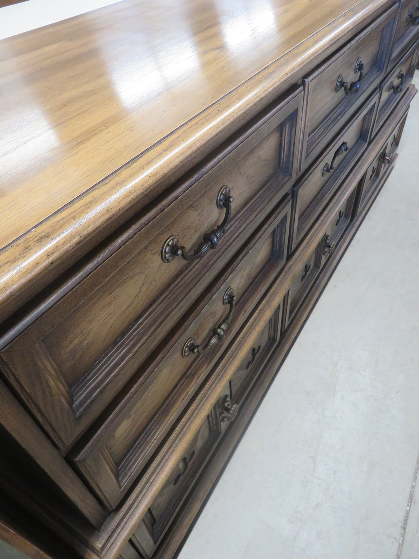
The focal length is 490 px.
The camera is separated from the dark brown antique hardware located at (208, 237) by 49 centimeters.
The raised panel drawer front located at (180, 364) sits 56 centimeters from the camera.
